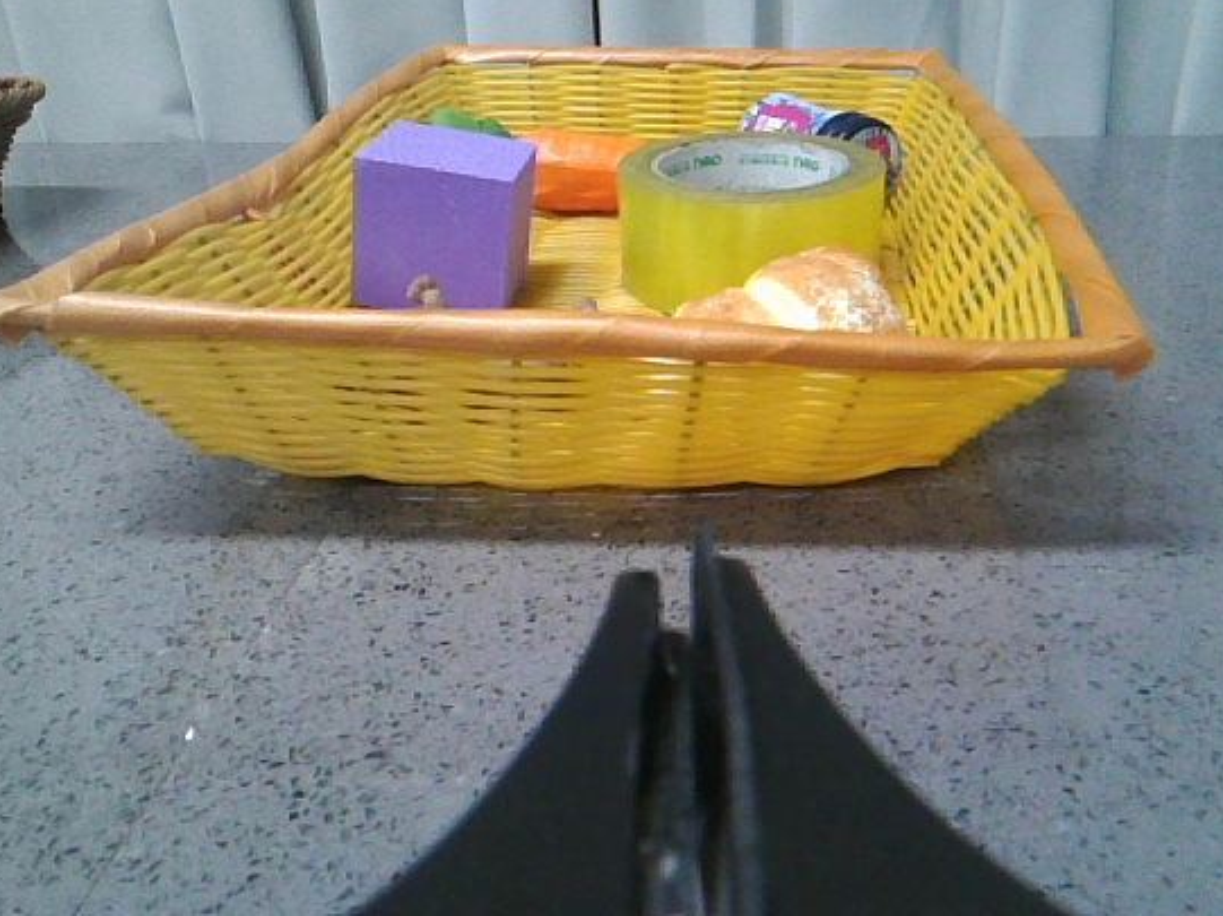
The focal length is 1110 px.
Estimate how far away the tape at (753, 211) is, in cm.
43.7
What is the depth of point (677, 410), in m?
0.281
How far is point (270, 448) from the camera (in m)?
0.306
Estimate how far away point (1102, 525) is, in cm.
30.4
